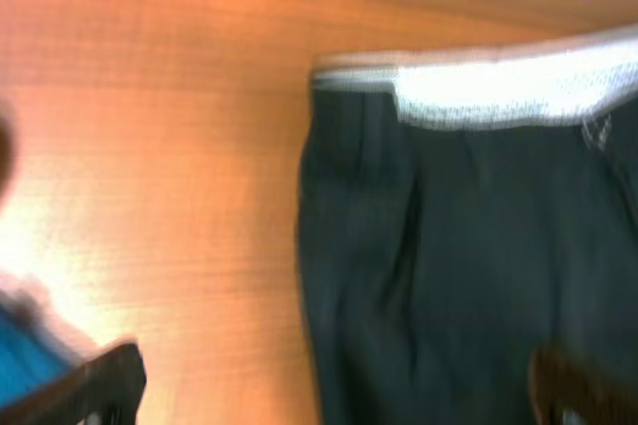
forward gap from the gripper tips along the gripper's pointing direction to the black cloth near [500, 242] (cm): 19
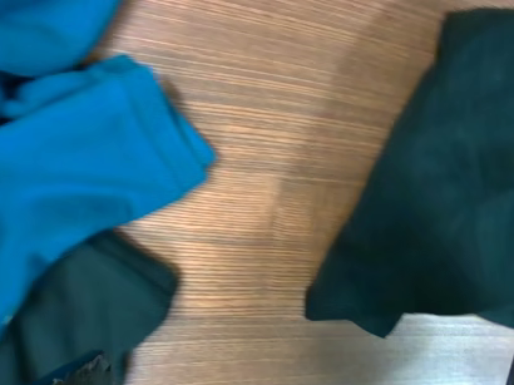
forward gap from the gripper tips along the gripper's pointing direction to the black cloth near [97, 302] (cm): 12
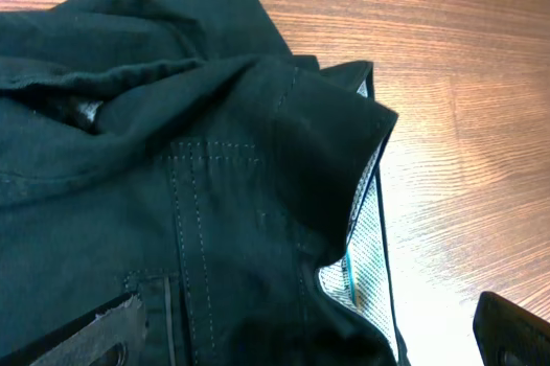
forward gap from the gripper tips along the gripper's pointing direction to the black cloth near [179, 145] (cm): 11
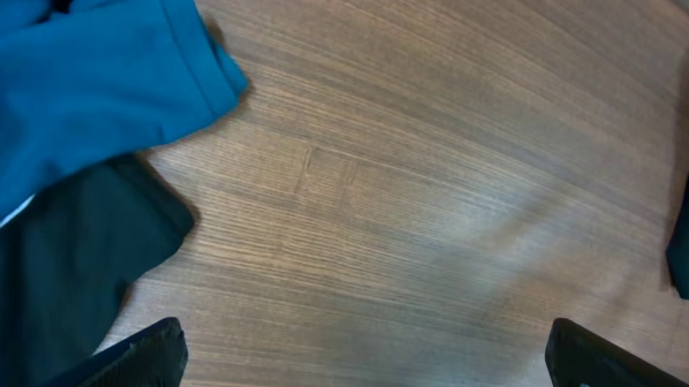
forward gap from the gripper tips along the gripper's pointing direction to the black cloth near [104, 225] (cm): 12
